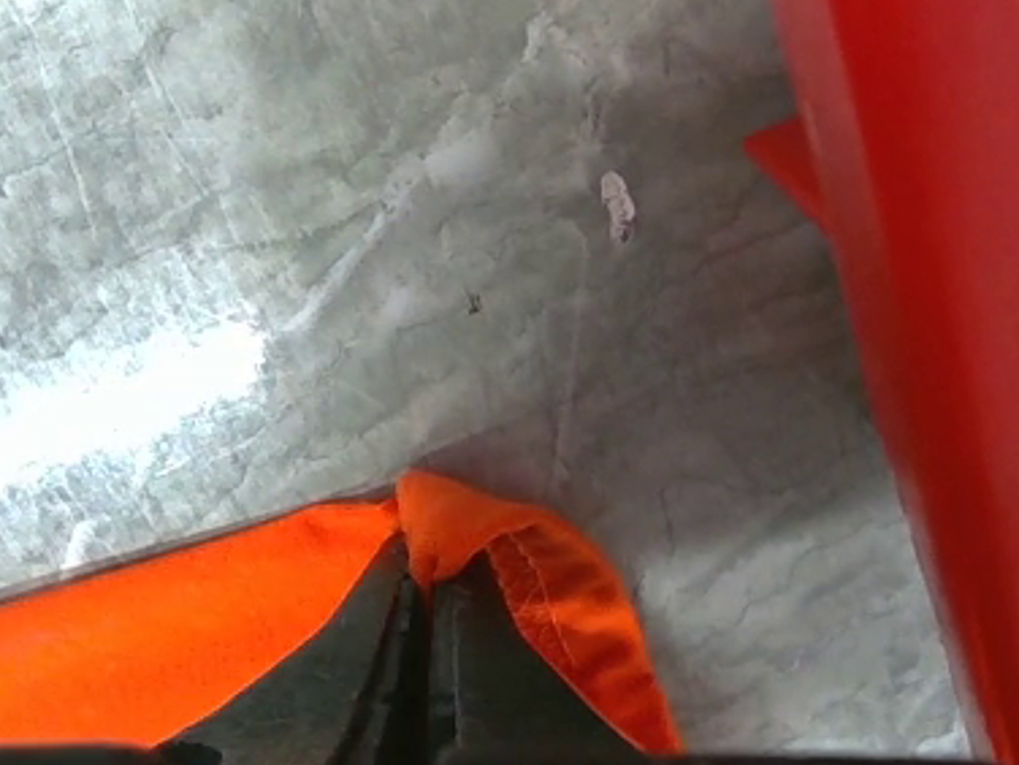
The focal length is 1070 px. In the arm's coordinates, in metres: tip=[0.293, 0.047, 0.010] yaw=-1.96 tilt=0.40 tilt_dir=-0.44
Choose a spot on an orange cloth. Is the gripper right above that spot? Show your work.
Orange cloth: at (128, 652)
Going straight down, the gripper lands at: (433, 552)
Offset right in the picture ≈ -0.044 m
Offset up in the picture ≈ -0.012 m
Picture right, in the arm's axes = (cos(yaw), sin(yaw)) = (cos(-1.96), sin(-1.96)) = (-0.379, -0.925)
Picture up, in the arm's axes = (-sin(yaw), cos(yaw)) = (0.925, -0.379)
Move = offset right · picture right + offset up · picture up = -0.044 · (-0.379, -0.925) + (-0.012) · (0.925, -0.379) = (0.006, 0.045) m
Goal = tip + move = (0.293, 0.047) + (0.006, 0.045) = (0.299, 0.092) m
Distance to move = √(0.006² + 0.045²) = 0.045 m
Lined up (within 0.02 m)? 0.045 ≥ 0.02, so no
